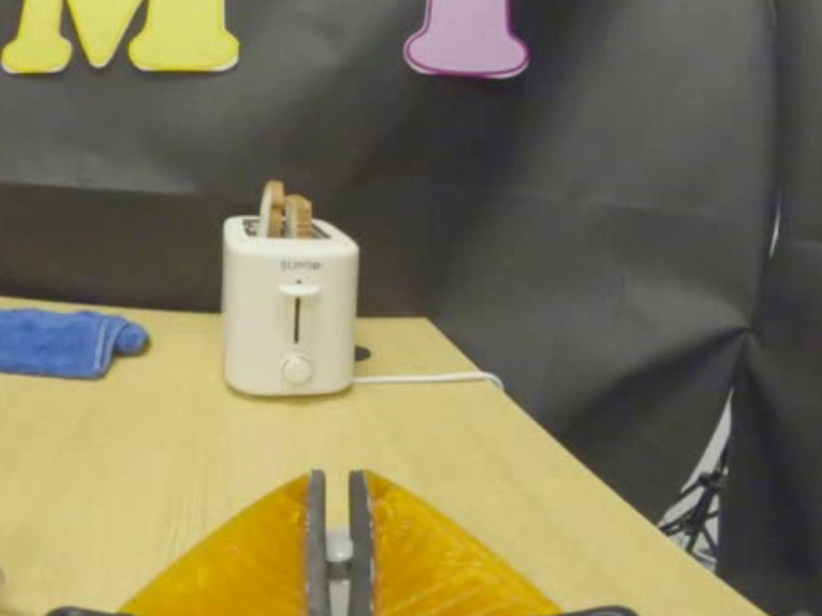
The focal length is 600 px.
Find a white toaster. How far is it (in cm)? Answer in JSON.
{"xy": [287, 308], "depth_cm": 52.8}
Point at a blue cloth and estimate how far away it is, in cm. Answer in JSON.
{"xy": [26, 341], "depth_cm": 57.3}
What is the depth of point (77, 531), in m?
0.302
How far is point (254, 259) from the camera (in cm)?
52.2
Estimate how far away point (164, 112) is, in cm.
70.5
